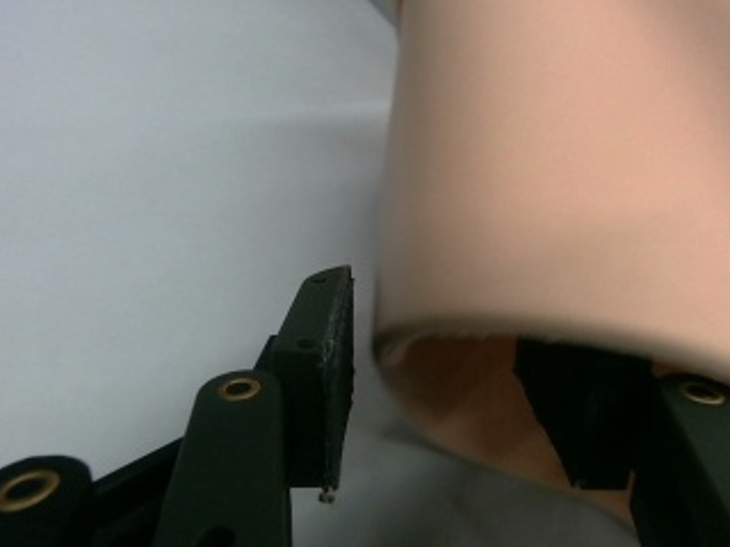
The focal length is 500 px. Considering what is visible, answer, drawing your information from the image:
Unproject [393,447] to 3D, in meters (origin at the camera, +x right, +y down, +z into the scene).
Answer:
(0.007, 0.042, 0.120)

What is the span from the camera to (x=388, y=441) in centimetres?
12.1

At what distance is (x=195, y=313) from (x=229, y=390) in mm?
69

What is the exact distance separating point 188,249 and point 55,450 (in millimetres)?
61

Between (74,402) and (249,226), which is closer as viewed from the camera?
(74,402)

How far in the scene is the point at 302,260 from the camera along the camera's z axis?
151mm

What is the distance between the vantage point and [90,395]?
4.53 inches

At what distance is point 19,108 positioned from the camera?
17.4 cm

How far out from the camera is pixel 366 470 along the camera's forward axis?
0.115 metres

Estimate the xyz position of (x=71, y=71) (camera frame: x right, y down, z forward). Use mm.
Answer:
(-111, -76, 192)

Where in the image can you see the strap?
(639, 194)

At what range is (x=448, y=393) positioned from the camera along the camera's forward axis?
0.363 feet

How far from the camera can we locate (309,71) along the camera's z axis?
223 mm

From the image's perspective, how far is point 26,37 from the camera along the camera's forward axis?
0.659 feet

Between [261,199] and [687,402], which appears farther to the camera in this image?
[261,199]

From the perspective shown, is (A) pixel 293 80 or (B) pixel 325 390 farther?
(A) pixel 293 80

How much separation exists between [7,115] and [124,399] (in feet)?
0.387

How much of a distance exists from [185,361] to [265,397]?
65mm
